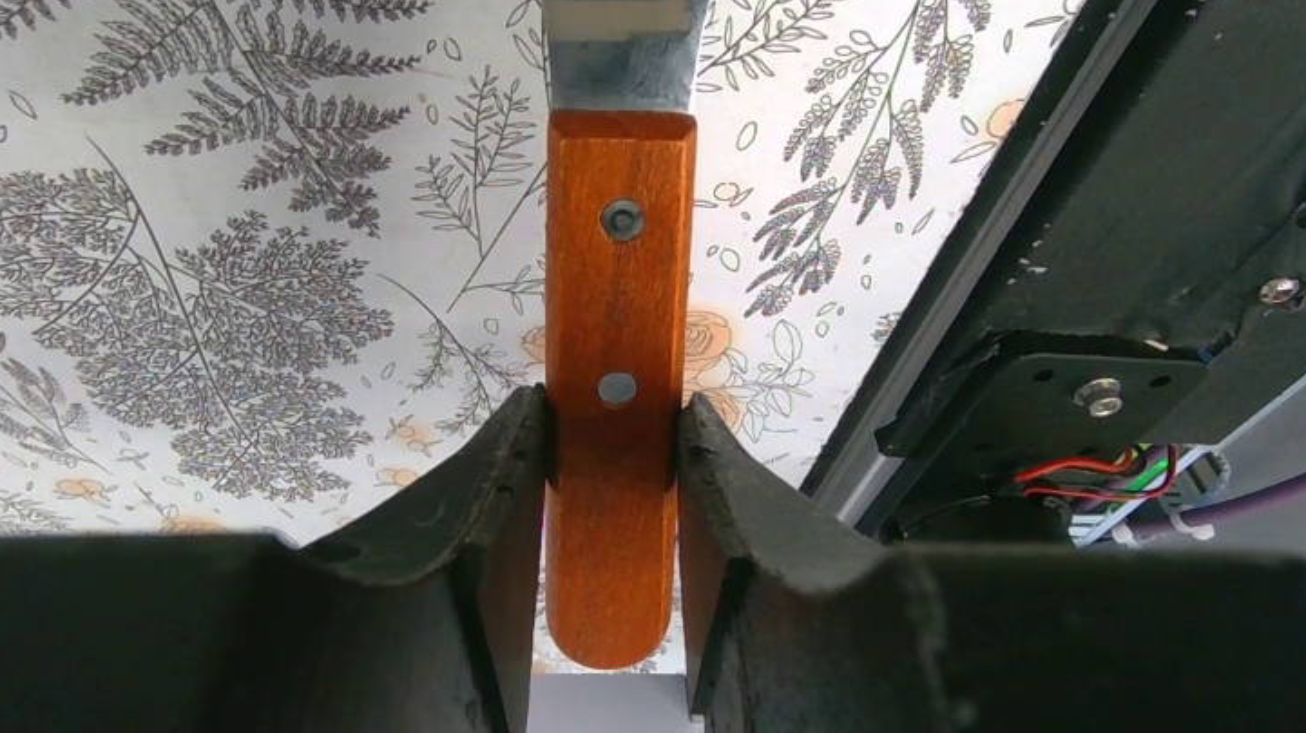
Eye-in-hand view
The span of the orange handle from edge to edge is 0.8 in.
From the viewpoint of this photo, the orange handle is 4.3 in away.
